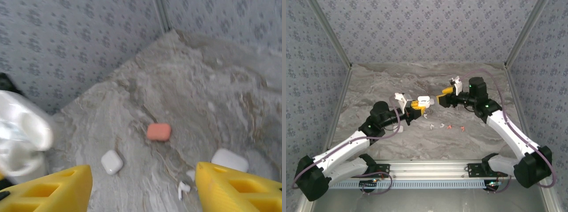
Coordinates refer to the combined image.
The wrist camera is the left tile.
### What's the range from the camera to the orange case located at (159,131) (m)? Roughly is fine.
Roughly 0.42 m from the viewpoint.

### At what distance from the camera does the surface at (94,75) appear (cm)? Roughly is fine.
About 77 cm.

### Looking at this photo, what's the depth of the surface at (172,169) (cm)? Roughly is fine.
Its depth is about 37 cm.

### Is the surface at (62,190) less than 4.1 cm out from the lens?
No

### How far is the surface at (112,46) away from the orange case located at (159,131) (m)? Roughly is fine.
Just about 0.49 m.

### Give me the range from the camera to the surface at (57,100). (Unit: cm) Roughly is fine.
The camera is 73 cm from the surface at (57,100).

